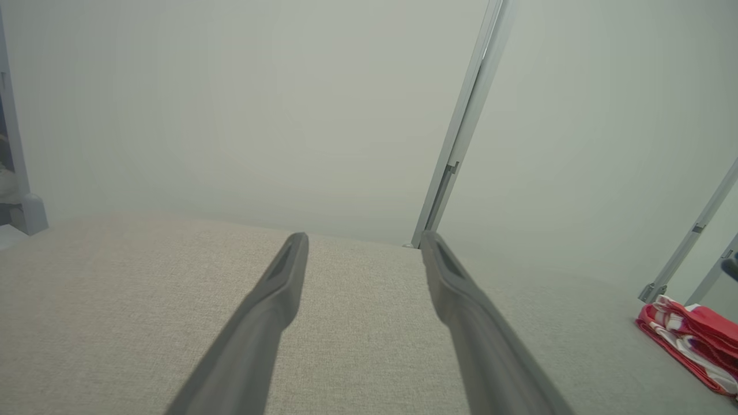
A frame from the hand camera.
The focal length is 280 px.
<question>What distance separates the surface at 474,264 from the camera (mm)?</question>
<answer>520 mm</answer>
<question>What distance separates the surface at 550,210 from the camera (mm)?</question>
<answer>850 mm</answer>
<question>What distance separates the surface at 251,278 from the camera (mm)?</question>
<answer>330 mm</answer>
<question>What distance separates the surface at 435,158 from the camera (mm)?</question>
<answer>757 mm</answer>
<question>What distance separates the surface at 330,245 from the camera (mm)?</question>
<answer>459 mm</answer>
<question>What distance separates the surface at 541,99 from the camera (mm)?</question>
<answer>739 mm</answer>
